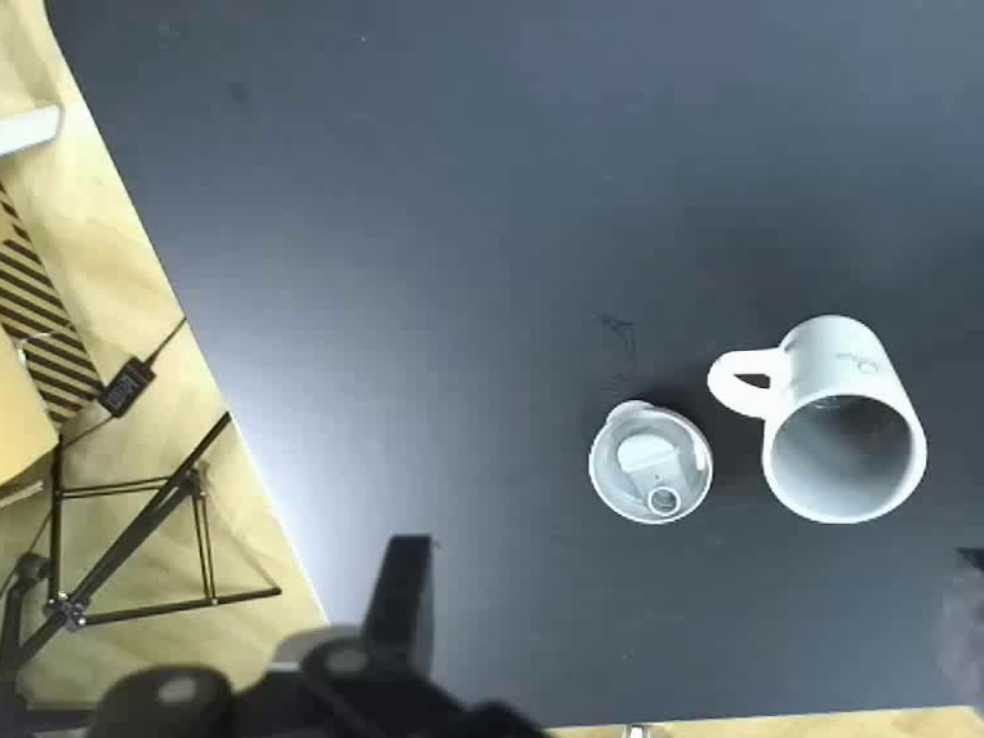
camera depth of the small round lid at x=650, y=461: 68 cm
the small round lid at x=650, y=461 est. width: 9 cm
